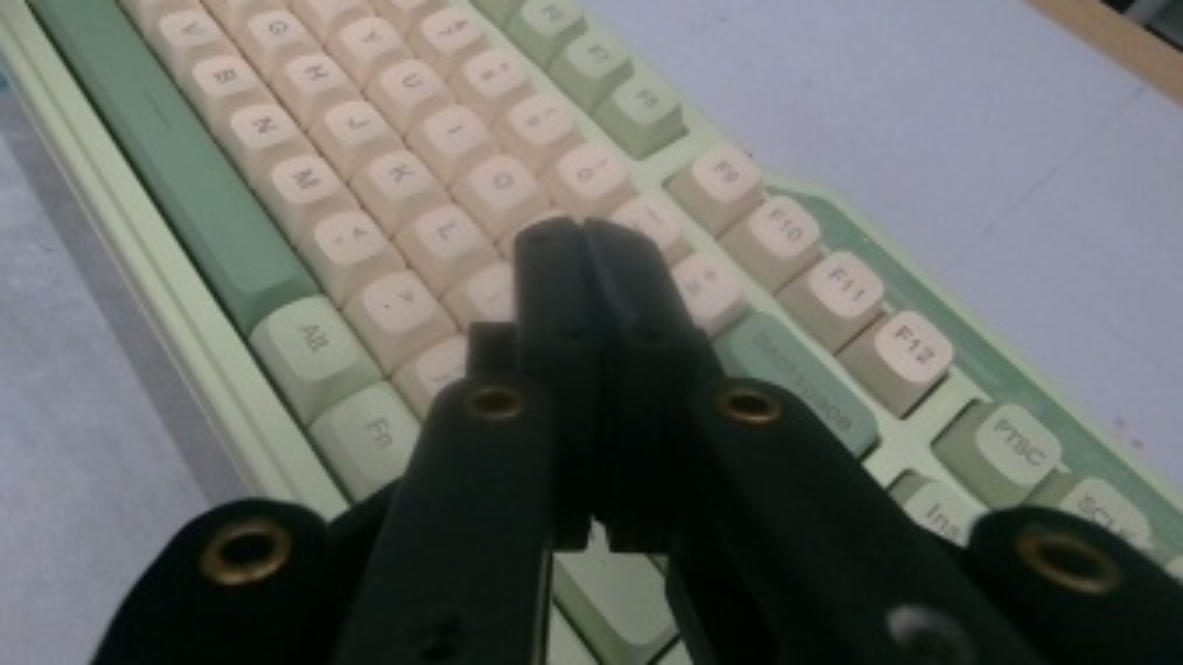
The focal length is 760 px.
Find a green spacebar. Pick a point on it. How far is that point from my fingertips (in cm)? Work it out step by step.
Where the fingertips would meet: at (576, 306), depth ≈ 11.2 cm
Green spacebar: at (236, 246), depth ≈ 15.7 cm
Ahead = object depth - fingertip depth = 15.7 - 11.2 = 4.5 cm
Right of the fingertips ≈ -6.7 cm
Down from the fingertips ≈ -1.0 cm
Straight-line distance = √(ahead² + right² + down²) = √(4.5² + (-6.7)² + (-1.0)²) = 8.1 cm
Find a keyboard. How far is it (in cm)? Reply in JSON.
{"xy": [323, 89], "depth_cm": 18.5}
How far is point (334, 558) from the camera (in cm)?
6.0
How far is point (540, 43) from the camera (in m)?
0.205
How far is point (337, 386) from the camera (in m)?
0.144
